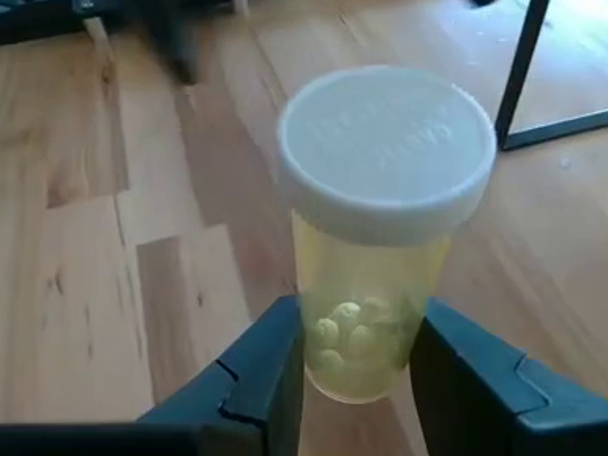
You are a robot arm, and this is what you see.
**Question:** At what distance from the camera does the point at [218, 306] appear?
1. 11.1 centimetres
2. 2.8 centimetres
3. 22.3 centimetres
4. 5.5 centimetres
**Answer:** 3.

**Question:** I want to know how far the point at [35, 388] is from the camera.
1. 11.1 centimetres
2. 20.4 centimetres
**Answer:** 2.

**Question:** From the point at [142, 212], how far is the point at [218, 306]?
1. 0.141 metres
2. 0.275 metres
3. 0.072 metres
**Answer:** 3.

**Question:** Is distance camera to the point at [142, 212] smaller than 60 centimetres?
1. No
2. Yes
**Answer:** 2.

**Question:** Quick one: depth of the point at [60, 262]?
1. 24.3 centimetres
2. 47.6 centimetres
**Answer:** 1.

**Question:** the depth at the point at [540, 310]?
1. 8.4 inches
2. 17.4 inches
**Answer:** 1.

